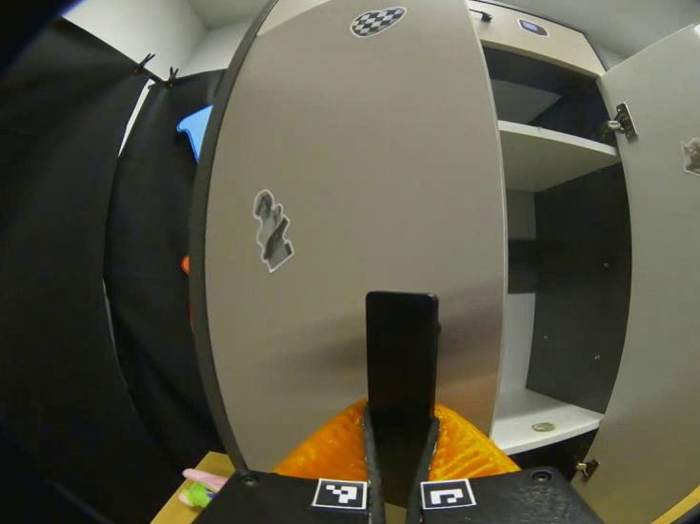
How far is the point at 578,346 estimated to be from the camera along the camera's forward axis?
358 mm

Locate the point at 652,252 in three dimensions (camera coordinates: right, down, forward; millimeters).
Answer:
(321, -14, 202)

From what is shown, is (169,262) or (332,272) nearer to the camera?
(332,272)

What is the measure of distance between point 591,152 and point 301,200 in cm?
34.6

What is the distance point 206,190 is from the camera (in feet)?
0.731

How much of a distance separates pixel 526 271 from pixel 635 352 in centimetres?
30.5

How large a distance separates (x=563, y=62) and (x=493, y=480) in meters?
0.472

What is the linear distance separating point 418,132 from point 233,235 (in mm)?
157

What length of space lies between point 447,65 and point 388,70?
1.80 inches

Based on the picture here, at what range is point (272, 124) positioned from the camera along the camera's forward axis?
0.214 m

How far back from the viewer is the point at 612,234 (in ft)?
0.965

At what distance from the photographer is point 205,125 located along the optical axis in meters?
0.701

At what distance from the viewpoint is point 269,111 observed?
216 mm

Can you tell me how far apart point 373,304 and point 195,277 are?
6.44 inches

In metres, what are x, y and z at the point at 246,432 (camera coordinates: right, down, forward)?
(-0.098, 0.164, 0.214)

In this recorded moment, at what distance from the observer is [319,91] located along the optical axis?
205 mm

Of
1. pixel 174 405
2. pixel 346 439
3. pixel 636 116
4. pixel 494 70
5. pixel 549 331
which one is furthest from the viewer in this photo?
pixel 174 405

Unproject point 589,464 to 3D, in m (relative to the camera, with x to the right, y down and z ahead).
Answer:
(0.307, 0.323, 0.220)

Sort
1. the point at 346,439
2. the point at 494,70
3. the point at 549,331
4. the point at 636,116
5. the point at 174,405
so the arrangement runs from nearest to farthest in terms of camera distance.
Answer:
the point at 346,439, the point at 636,116, the point at 494,70, the point at 549,331, the point at 174,405

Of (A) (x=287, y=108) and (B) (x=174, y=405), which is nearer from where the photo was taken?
(A) (x=287, y=108)

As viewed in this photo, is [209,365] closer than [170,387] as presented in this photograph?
Yes

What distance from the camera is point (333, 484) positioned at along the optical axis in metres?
0.067

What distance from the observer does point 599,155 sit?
0.261 metres
